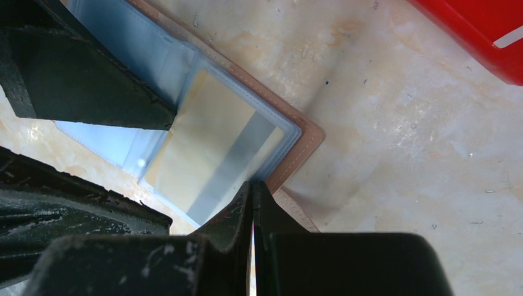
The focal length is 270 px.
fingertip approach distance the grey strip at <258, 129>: 17 millimeters
